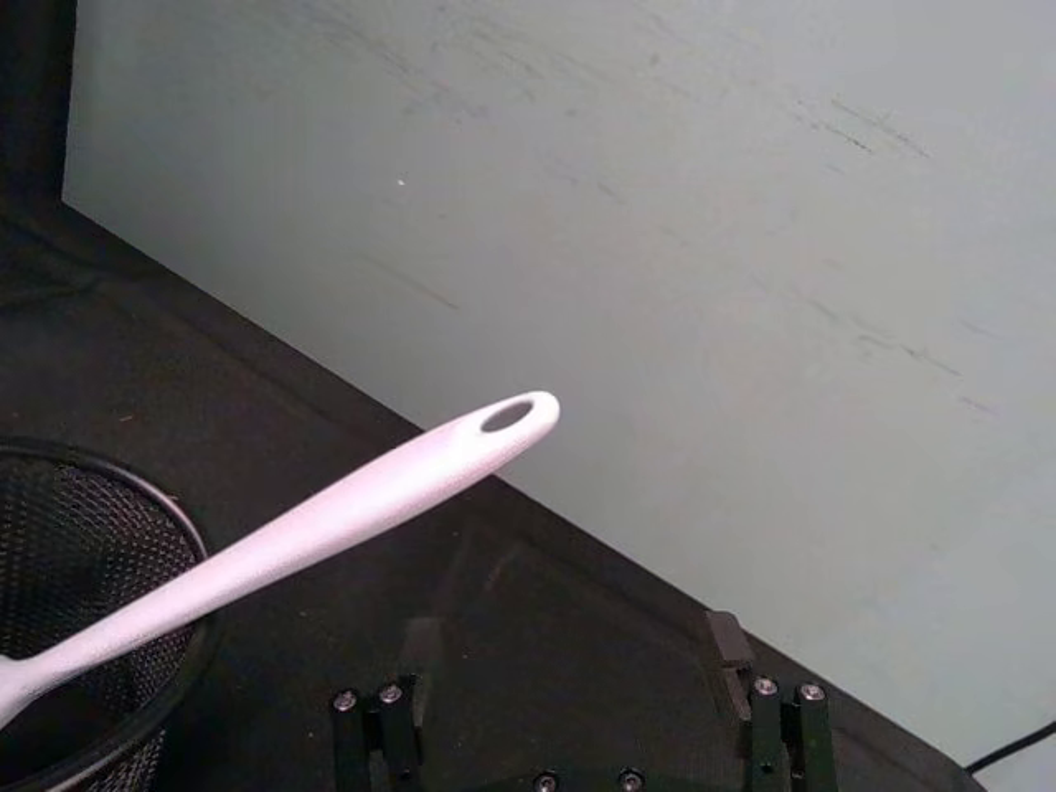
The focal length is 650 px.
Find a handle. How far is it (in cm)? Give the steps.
Location: (431, 469)
Edge pixels: (38, 677), (557, 401)
Apparent size = sqrt((557 - 38)^2 + (677 - 401)^2) = 588 px
True size ≈ 13.0 cm
Distance from the camera = focal length * true size / apparent size = 650 * 13.0 / 588 = 14.4 cm
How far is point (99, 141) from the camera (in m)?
0.77
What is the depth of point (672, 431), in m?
0.69
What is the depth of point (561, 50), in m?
0.59
